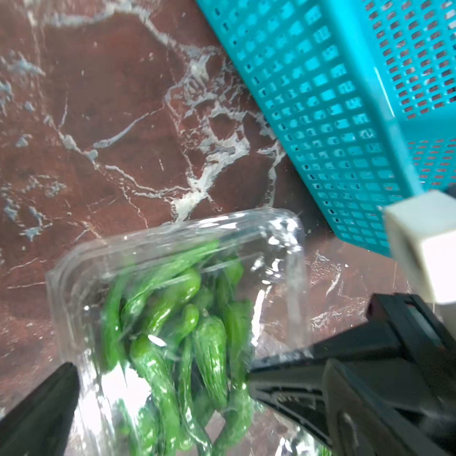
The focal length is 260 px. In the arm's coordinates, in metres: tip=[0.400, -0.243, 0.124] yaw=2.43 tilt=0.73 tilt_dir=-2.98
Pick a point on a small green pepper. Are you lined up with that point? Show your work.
Small green pepper: pixel (178, 293)
Spot straight below the gripper: (145, 325)
Error right in the image ≈ 0.020 m
Error up in the image ≈ 0.016 m
Image right, in the arm's axes = (cos(yaw), sin(yaw)) = (cos(2.43), sin(2.43)) = (-0.757, 0.653)
Image up, in the arm's axes = (-sin(yaw), cos(yaw)) = (-0.653, -0.757)
Move = error right × image right + error up × image up = 0.020 × (-0.757, 0.653) + 0.016 × (-0.653, -0.757) = (-0.026, 0.001) m
New position = tip + move = (0.400, -0.243) + (-0.026, 0.001) = (0.374, -0.242) m
Length of the move = √((-0.026)² + 0.001²) = 0.026 m
Lined up (within 0.02 m)? 0.026 ≥ 0.02, so no
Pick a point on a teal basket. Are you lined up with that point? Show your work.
Teal basket: pixel (356, 119)
Spot straight below the gripper: (145, 325)
Error right in the image ≈ 0.117 m
Error up in the image ≈ 0.120 m
Image right, in the arm's axes = (cos(yaw), sin(yaw)) = (cos(2.43), sin(2.43)) = (-0.757, 0.653)
Image up, in the arm's axes = (-sin(yaw), cos(yaw)) = (-0.653, -0.757)
Move = error right × image right + error up × image up = 0.117 × (-0.757, 0.653) + 0.120 × (-0.653, -0.757) = (-0.167, -0.014) m
New position = tip + move = (0.400, -0.243) + (-0.167, -0.014) = (0.233, -0.257) m
Length of the move = √((-0.167)² + (-0.014)²) = 0.168 m
Lined up (within 0.02 m)? 0.168 ≥ 0.02, so no
